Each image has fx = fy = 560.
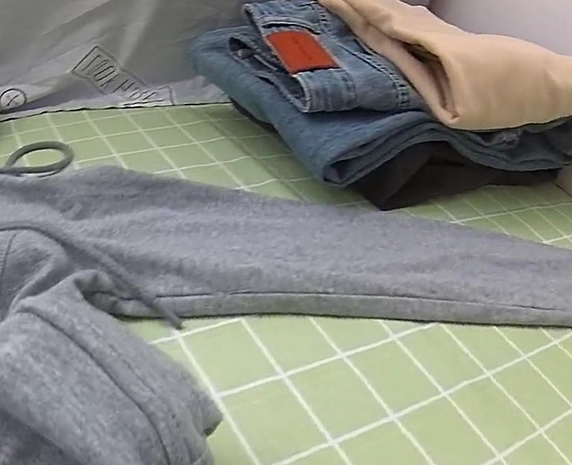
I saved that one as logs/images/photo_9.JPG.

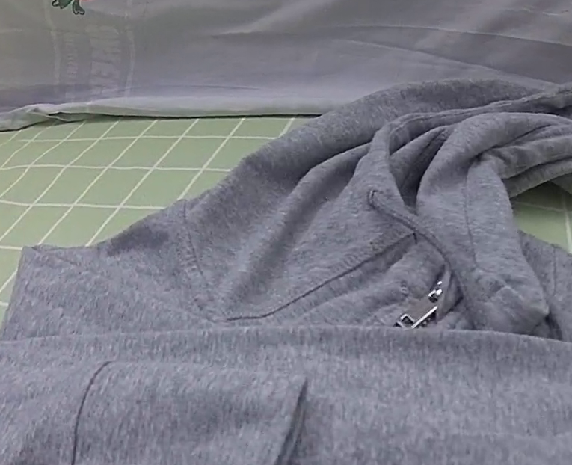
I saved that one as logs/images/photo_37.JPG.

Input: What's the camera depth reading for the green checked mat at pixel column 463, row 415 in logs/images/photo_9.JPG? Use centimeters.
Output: 27.4
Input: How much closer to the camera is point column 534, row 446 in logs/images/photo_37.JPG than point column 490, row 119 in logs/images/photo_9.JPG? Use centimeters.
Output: 27.3
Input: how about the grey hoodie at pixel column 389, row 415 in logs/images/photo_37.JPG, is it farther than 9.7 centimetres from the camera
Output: yes
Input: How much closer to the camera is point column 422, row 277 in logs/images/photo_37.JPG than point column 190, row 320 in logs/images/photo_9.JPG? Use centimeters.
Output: 8.7
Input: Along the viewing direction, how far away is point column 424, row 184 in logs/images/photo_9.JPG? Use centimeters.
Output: 46.9
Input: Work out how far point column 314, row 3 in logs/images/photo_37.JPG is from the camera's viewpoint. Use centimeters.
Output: 40.4
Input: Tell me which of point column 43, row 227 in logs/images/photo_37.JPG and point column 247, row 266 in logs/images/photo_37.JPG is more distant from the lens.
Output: point column 43, row 227 in logs/images/photo_37.JPG
